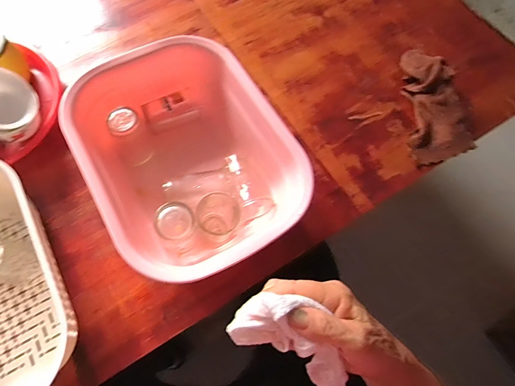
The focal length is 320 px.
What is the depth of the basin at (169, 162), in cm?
43.5
